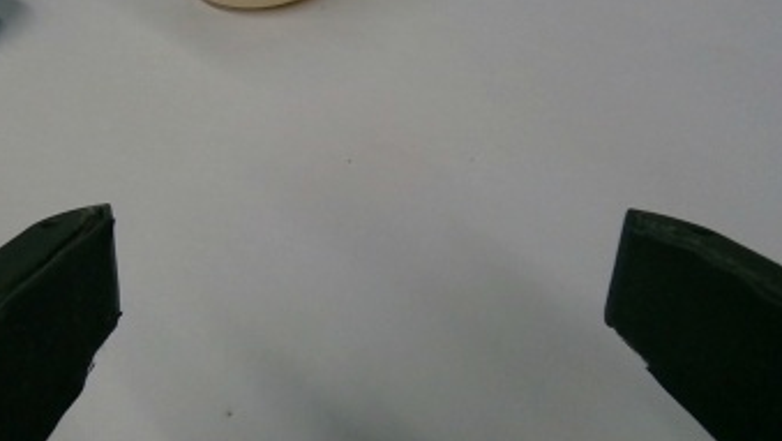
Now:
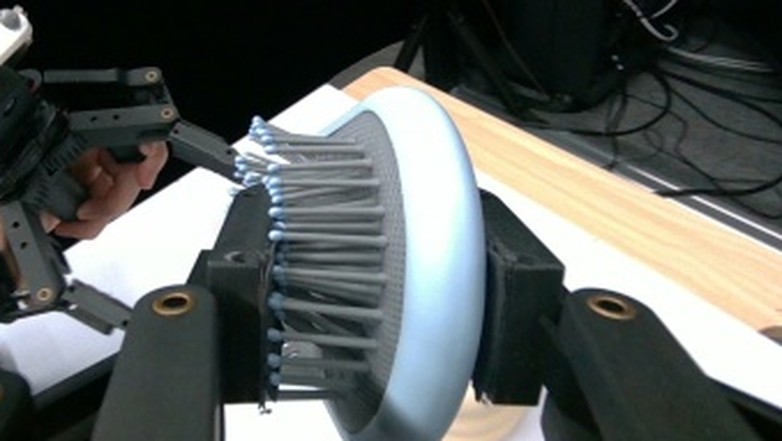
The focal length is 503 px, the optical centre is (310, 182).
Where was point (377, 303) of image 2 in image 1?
moved
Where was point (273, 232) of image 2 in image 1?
moved
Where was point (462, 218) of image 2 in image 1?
moved
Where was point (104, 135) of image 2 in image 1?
out of view
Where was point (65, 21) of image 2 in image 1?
out of view
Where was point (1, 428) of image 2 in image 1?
on the gripper
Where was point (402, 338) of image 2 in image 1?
moved
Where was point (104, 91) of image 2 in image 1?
out of view
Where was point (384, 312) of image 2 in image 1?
moved
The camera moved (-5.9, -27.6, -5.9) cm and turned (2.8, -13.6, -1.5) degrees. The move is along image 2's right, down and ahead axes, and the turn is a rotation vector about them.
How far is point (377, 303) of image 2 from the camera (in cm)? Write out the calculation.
In image 1: it moved, so can't triangulate
Depth by eye ≈ 8.3 cm
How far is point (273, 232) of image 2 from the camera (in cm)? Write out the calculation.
In image 1: it moved, so can't triangulate
Depth by eye ≈ 8.5 cm
